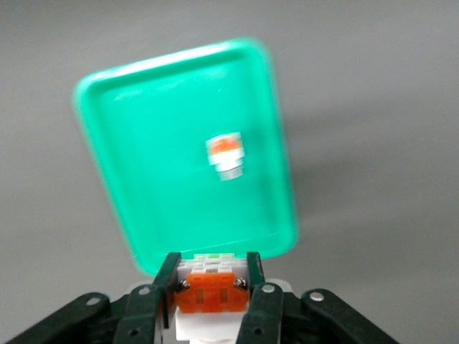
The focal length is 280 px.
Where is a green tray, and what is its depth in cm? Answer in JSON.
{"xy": [150, 112], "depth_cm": 40.8}
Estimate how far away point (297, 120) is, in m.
0.41
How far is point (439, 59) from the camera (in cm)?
38.7
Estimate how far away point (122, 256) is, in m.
0.49
